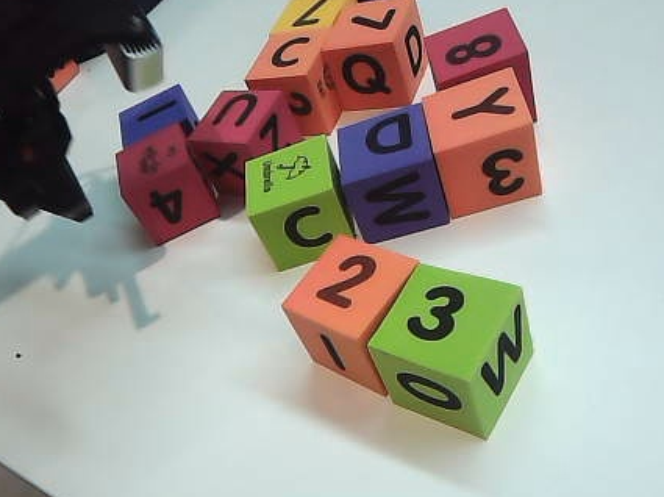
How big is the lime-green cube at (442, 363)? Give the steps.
Real size ~ 6.9 cm
Opposite edges: (419, 411), (485, 278)
Size in pixels = sqrt((485 - 419)**2 + (411 - 278)**2) = 148 px
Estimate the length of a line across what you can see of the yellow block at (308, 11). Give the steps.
Real size ~ 5.4 cm
Opposite edges: (281, 16), (353, 4)
Size in pixels = sqrt((353 - 281)**2 + (16 - 4)**2) = 73 px
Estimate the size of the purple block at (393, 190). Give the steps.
Real size ~ 6.7 cm
Opposite edges: (374, 117), (404, 232)
Size in pixels = sqrt((404 - 374)**2 + (232 - 117)**2) = 119 px
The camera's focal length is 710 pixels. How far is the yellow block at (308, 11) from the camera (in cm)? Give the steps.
Depth = focal length * real size / size in pixels = 710 * 5.4 / 73 = 52.5 cm
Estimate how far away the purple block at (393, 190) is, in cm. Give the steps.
Depth = focal length * real size / size in pixels = 710 * 6.7 / 119 = 40.0 cm
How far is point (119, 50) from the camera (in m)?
0.365
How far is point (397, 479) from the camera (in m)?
0.324
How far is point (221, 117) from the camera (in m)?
0.470
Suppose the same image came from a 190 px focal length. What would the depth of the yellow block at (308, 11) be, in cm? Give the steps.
Depth = focal length * real size / size in pixels = 190 * 5.4 / 73 = 14.1 cm
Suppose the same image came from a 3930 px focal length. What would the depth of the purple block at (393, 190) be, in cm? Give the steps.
Depth = focal length * real size / size in pixels = 3930 * 6.7 / 119 = 221.3 cm
